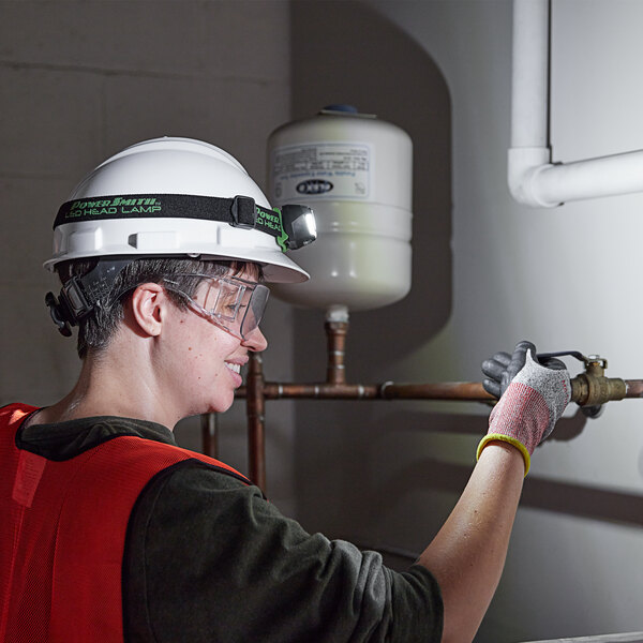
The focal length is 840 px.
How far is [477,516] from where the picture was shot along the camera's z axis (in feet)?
2.93

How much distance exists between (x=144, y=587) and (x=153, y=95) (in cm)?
193

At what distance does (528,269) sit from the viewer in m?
1.72

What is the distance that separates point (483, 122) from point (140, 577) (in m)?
1.41

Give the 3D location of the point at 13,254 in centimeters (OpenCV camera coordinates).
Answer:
(-84, -18, 231)

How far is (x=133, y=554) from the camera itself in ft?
2.43

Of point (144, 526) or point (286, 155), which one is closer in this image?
point (144, 526)

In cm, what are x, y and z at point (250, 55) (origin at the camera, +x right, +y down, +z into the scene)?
(-21, -79, 252)

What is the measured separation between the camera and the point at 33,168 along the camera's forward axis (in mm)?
2334

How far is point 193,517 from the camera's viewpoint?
2.44 ft

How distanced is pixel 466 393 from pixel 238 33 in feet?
4.71

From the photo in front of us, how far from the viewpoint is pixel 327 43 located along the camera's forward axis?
7.89 feet

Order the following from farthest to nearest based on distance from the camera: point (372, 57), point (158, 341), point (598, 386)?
1. point (372, 57)
2. point (598, 386)
3. point (158, 341)

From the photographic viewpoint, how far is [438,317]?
205cm

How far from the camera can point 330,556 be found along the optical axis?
0.79m

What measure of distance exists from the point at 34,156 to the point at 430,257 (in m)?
1.13

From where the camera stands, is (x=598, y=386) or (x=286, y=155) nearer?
(x=598, y=386)

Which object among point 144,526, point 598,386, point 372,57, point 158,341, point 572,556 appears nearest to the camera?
point 144,526

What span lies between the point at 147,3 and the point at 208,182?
1633mm

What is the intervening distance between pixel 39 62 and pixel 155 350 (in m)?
1.68

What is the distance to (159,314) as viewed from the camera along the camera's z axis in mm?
948

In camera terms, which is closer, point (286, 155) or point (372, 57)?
point (286, 155)

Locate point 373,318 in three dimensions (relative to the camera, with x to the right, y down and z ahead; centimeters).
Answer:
(14, -1, 230)
